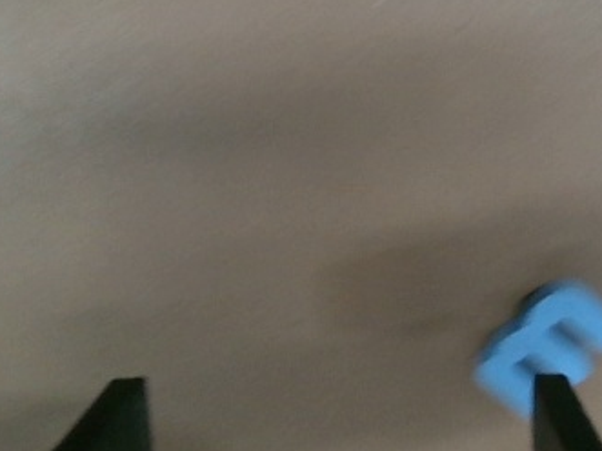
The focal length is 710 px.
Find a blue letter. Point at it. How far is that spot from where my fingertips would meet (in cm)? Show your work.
Where the fingertips would meet: at (339, 393), depth ≈ 16.4 cm
Blue letter: at (550, 340), depth ≈ 19.0 cm
Forward = object depth - fingertip depth = 19.0 - 16.4 = 2.6 cm
Right of the fingertips ≈ 5.5 cm
Down from the fingertips ≈ -0.5 cm
Distance = √(forward² + right² + down²) = √(2.6² + 5.5² + (-0.5)²) = 6.1 cm
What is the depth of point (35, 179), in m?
0.20
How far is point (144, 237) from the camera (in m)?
0.20
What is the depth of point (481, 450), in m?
0.21
